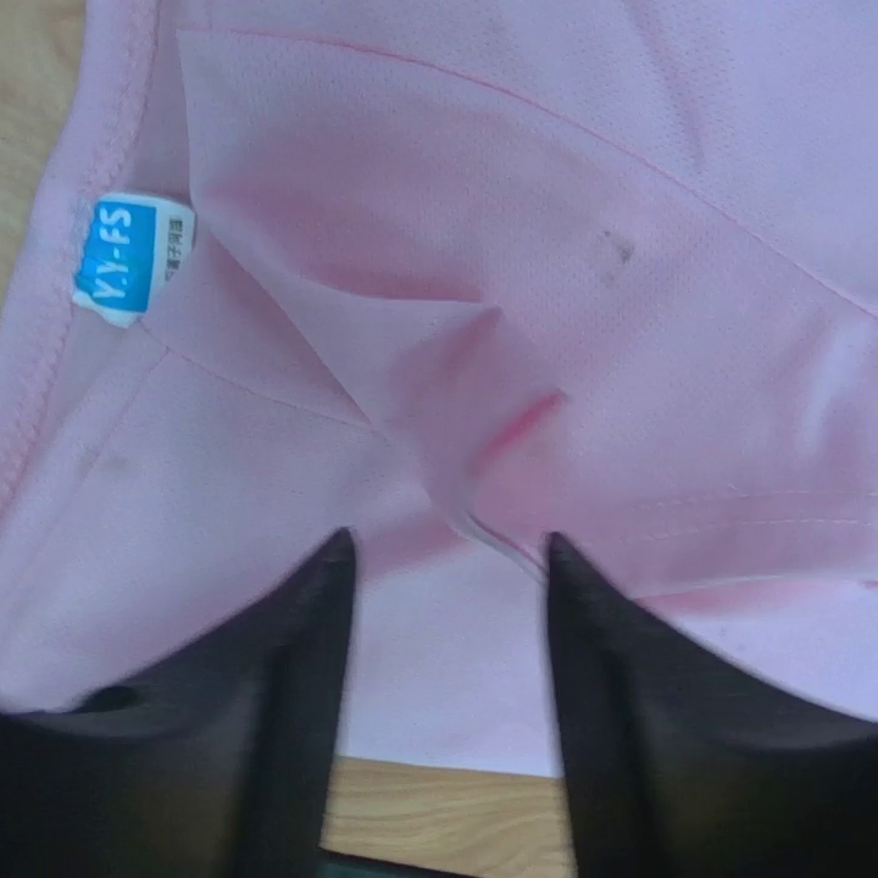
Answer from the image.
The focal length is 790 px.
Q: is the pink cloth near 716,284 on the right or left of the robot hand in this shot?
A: Right
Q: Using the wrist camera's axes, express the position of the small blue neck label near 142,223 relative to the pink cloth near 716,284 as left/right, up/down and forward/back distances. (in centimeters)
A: Left 12.2 cm / up 0.6 cm / back 3.1 cm
